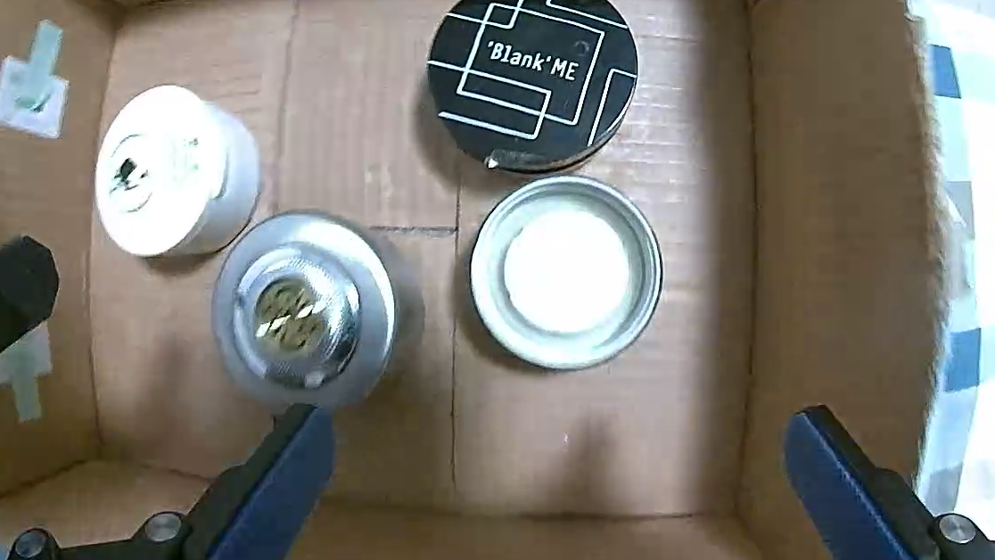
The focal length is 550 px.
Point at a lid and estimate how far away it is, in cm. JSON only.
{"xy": [566, 272], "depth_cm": 18.2}
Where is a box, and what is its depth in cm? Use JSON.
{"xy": [829, 183], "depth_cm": 16.0}
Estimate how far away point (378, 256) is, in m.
0.164
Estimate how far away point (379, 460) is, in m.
0.205
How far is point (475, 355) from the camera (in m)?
0.207
